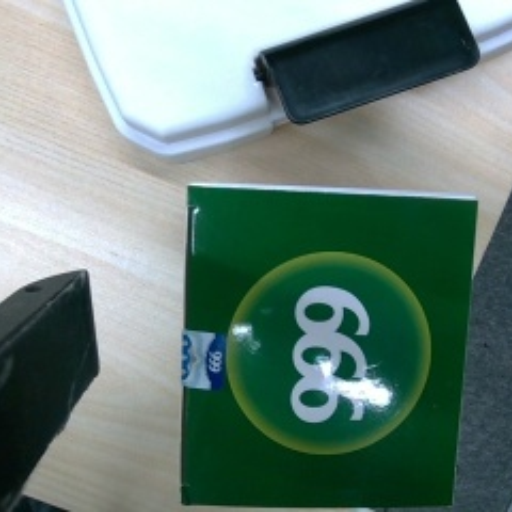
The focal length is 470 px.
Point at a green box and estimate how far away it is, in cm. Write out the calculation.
Position in the image: (327, 269)
Edge pixels: (184, 344), (463, 351)
Size in pixels = sqrt((463 - 184)^2 + (351 - 344)^2) = 279 px
Physical size: about 7.3 cm
Distance from the camera = focal length * physical size / size in pixels = 470 * 7.3 / 279 = 12.3 cm
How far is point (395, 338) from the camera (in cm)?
12.1
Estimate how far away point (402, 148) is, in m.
0.193
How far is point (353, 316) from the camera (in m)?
0.120
